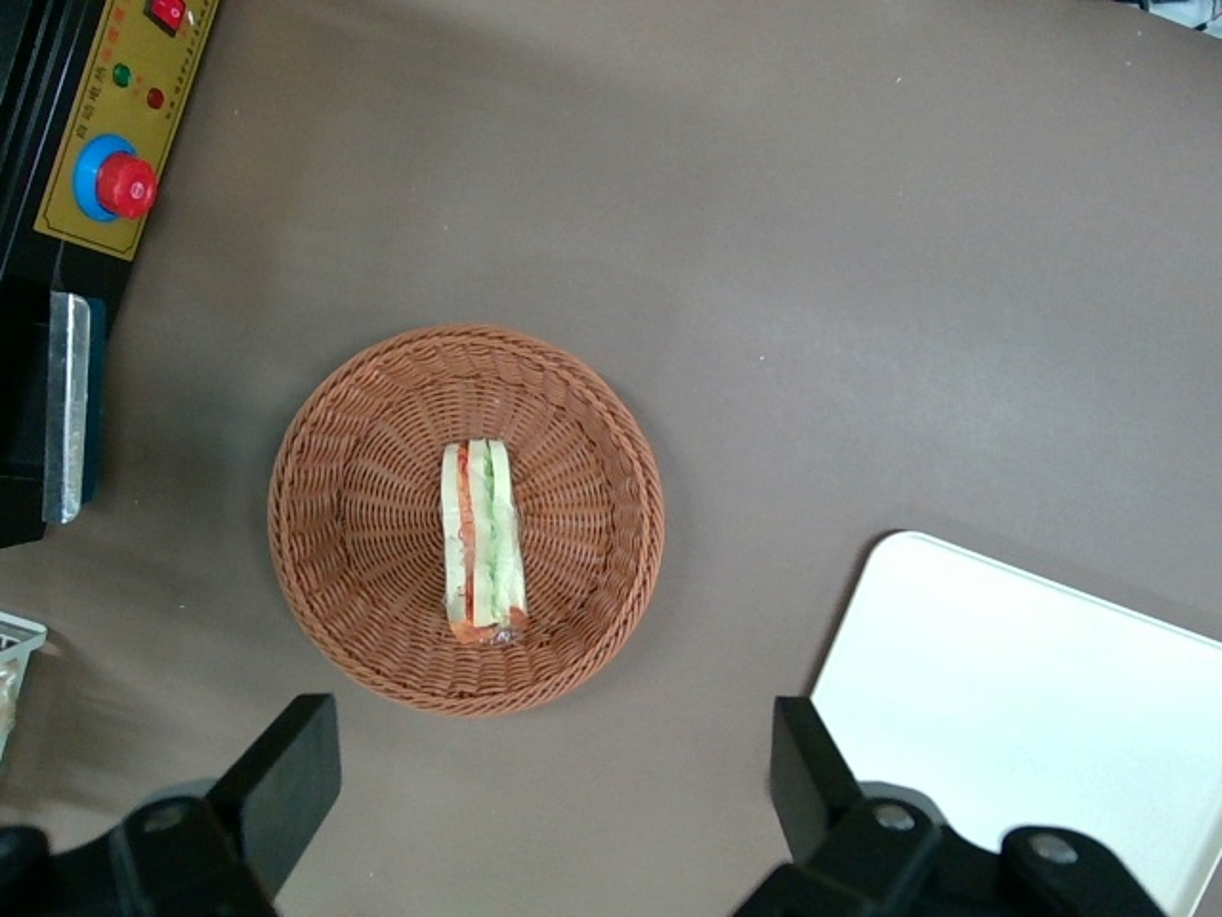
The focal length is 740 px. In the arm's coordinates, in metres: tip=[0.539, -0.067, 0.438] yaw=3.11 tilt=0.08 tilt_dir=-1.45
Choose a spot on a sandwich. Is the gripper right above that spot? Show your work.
Sandwich: at (482, 539)
Going straight down, the gripper lands at: (604, 490)
Error right in the image: about -0.082 m
Error up in the image: about -0.026 m
Image right, in the arm's axes = (cos(yaw), sin(yaw)) = (cos(3.11), sin(3.11)) = (-1.000, 0.032)
Image up, in the arm's axes = (-sin(yaw), cos(yaw)) = (-0.032, -1.000)
Move = error right * image right + error up * image up = -0.082 * (-1.000, 0.032) + (-0.026) * (-0.032, -1.000) = (0.083, 0.023) m
Target = tip + move = (0.539, -0.067) + (0.083, 0.023) = (0.622, -0.044) m
Length of the move = sqrt(0.083^2 + 0.023^2) = 0.086 m
Lined up (within 0.02 m)? 0.086 >= 0.02, so no
